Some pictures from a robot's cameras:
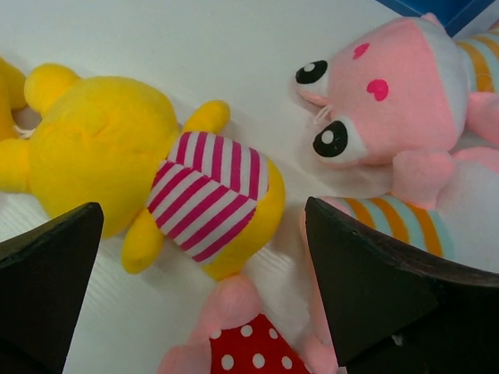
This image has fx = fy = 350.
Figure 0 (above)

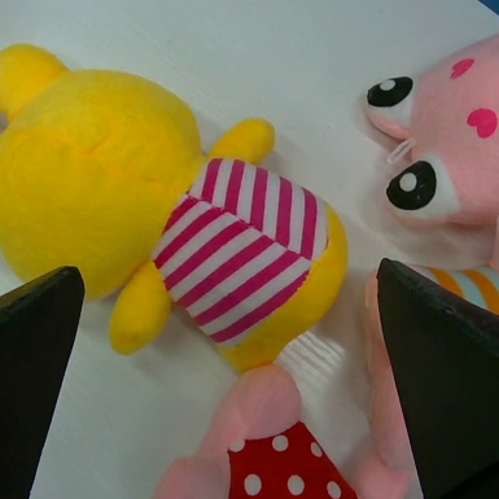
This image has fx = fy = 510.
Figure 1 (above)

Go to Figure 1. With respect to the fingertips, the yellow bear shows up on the left side of the frame.
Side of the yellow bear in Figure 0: left.
